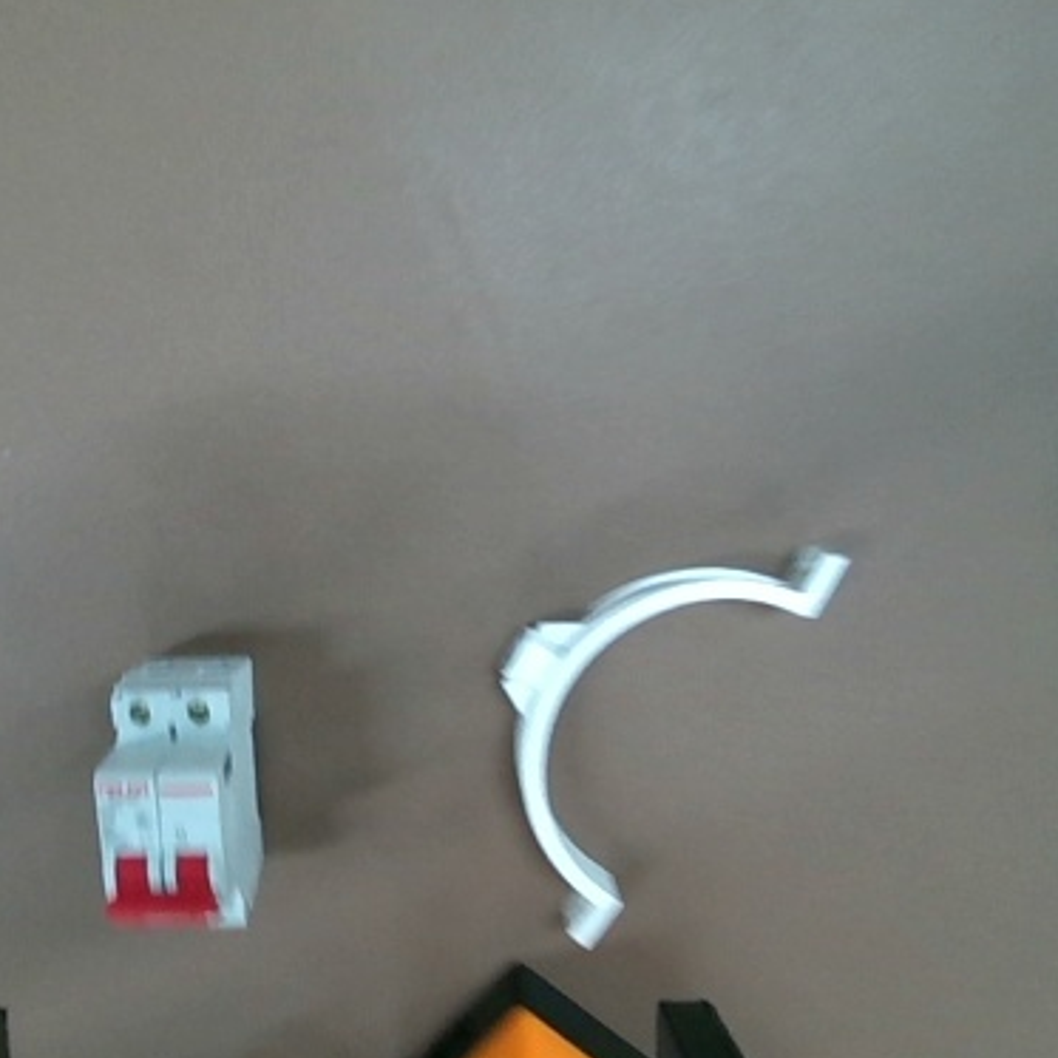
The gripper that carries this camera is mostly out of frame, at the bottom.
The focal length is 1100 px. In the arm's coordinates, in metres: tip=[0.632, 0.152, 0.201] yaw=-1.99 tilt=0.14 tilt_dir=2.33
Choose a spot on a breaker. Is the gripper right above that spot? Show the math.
Breaker: at (180, 795)
Spot straight below the gripper: (399, 657)
Offset right in the picture ≈ -0.060 m
Offset up in the picture ≈ -0.025 m
Picture right, in the arm's axes = (cos(yaw), sin(yaw)) = (cos(-1.99), sin(-1.99)) = (-0.407, -0.913)
Picture up, in the arm's axes = (-sin(yaw), cos(yaw)) = (0.913, -0.407)
Move = offset right · picture right + offset up · picture up = -0.060 · (-0.407, -0.913) + (-0.025) · (0.913, -0.407) = (0.002, 0.065) m
New position = tip + move = (0.632, 0.152) + (0.002, 0.065) = (0.634, 0.217) m
Length of the move = √(0.002² + 0.065²) = 0.065 m
Lined up (within 0.02 m)? 0.065 ≥ 0.02, so no
